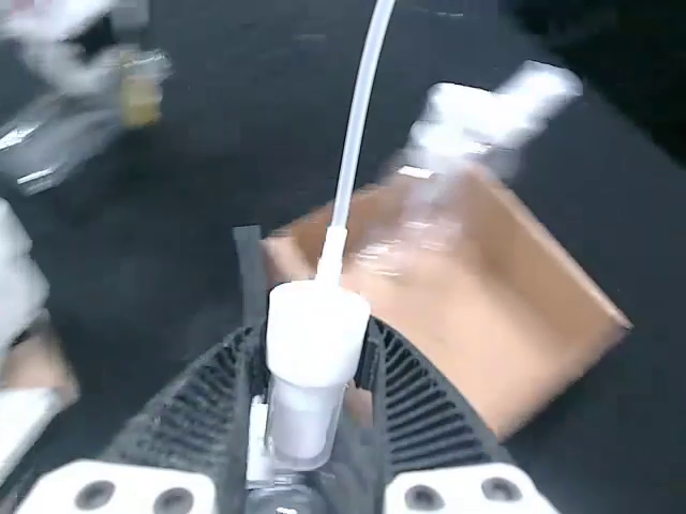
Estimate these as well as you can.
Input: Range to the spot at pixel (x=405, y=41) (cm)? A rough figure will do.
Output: 42 centimeters
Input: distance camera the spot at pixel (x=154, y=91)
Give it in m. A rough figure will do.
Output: 0.34 meters
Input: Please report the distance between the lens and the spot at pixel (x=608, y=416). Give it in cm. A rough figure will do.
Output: 30 centimeters
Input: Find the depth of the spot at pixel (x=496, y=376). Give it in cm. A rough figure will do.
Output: 29 centimeters
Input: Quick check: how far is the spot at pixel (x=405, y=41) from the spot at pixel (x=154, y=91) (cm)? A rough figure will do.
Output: 21 centimeters
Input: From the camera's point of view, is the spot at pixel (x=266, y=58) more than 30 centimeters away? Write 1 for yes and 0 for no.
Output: 1
